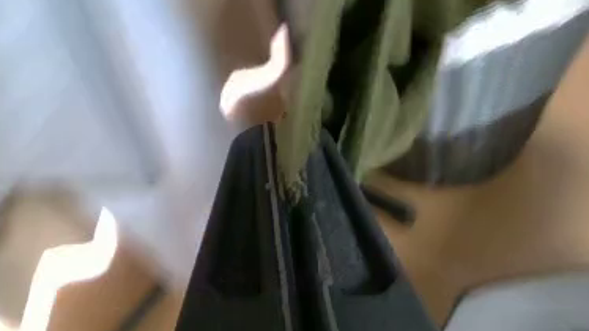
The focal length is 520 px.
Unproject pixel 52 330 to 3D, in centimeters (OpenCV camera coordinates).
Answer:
(-42.3, 28.8, 85.6)

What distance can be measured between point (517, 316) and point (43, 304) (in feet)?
2.52

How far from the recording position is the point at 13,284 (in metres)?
0.83

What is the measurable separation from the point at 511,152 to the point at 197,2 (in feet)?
1.91

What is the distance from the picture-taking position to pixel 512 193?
0.92 metres

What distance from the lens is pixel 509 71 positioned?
71.4cm

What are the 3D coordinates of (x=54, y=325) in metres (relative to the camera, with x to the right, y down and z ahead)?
(-0.423, 0.281, 0.862)

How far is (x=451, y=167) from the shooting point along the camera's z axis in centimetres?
89.0

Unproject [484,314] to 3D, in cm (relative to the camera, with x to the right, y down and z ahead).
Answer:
(19.0, 15.0, 54.1)

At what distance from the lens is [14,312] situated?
838mm

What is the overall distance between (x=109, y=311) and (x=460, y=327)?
1.965ft

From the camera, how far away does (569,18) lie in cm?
66.9

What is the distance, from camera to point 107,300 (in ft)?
2.89

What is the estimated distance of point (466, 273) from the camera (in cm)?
84.9

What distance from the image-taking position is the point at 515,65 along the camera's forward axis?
0.71m

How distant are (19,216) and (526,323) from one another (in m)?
0.73
